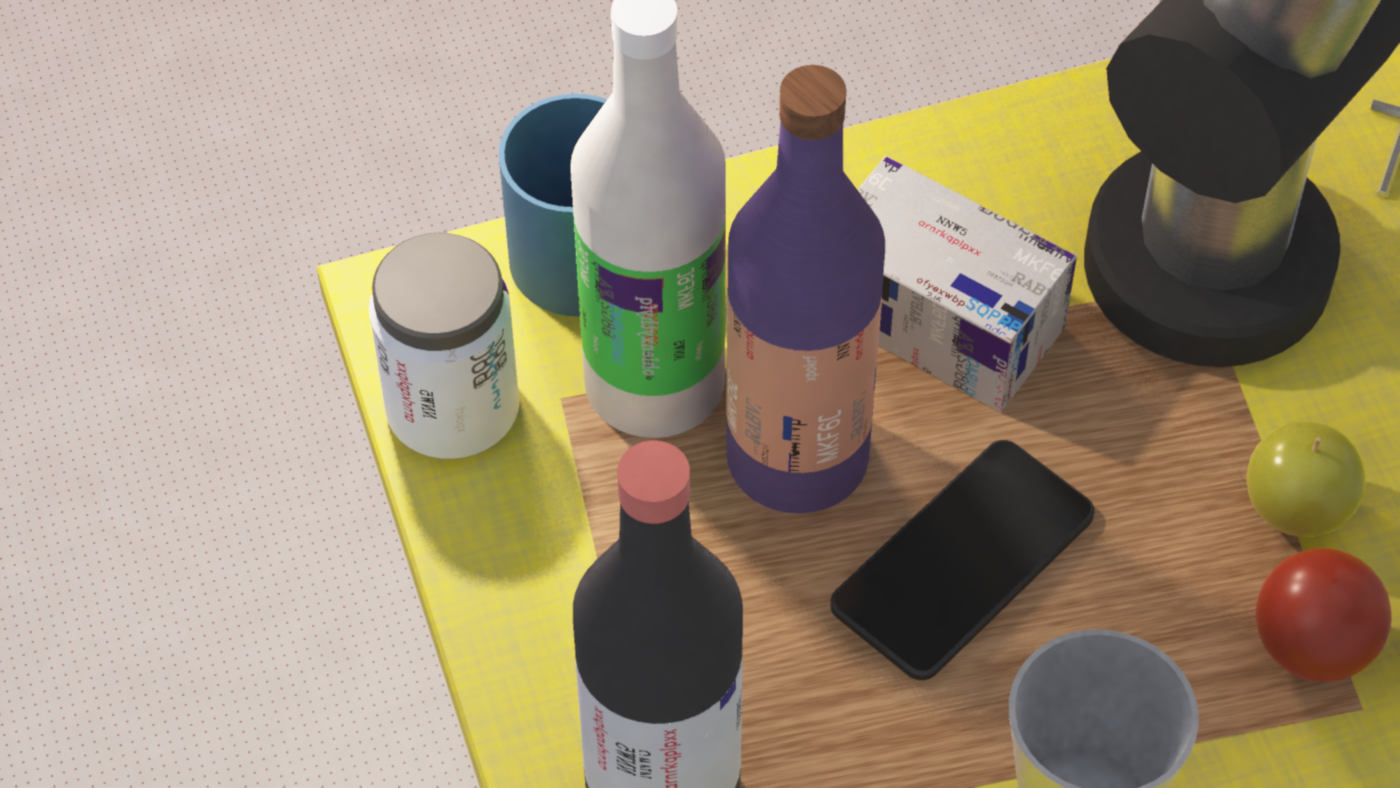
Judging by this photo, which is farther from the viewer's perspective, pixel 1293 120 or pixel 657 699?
pixel 1293 120

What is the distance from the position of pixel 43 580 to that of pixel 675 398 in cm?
103.7

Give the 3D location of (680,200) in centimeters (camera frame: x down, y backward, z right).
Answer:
(-9.3, -147.4, -0.9)

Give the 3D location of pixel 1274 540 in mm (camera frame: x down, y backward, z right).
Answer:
(76, -1596, 299)

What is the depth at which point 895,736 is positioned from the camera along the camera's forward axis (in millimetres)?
1533

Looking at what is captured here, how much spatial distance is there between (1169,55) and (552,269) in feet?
1.170

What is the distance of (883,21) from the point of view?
9.241ft

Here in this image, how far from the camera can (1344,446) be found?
1.567 meters

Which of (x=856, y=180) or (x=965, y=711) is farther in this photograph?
(x=856, y=180)

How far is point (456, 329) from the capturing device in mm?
1533

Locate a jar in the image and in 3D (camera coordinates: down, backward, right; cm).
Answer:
(444,345), at (-2.4, -153.8, -12.8)

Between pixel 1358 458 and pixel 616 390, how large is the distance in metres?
0.384

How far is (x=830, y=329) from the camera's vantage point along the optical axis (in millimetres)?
1470

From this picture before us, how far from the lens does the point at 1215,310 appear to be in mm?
1635

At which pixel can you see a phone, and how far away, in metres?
(961, 559), 1.581 metres

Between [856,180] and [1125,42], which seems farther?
[856,180]

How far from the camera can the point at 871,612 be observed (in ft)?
5.129

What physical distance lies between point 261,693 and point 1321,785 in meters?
1.125

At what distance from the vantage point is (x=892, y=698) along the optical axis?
154.5 centimetres
